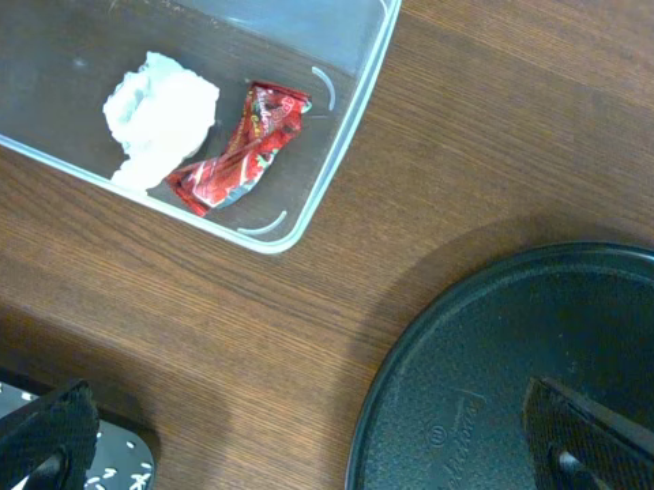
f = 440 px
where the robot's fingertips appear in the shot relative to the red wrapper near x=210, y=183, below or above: below
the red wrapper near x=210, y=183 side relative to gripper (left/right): left
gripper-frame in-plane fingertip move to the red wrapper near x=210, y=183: 68 millimeters left, 20 millimeters down
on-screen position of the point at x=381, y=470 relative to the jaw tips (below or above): below
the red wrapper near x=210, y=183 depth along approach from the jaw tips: 214 millimeters
